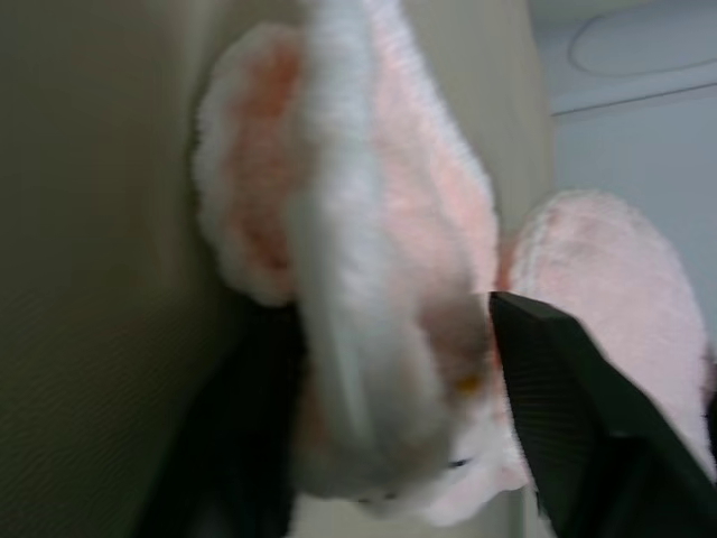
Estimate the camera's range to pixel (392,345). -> Roughly 67 millimeters
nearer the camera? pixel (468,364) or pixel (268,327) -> Pixel (268,327)
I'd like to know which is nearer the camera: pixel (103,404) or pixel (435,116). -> Pixel (103,404)
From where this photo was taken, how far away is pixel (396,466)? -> Roughly 69 millimeters
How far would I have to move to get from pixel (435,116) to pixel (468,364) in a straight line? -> Roughly 76 millimeters
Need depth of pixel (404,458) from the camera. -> Roughly 69 millimeters
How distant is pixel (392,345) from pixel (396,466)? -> Roughly 20 millimeters
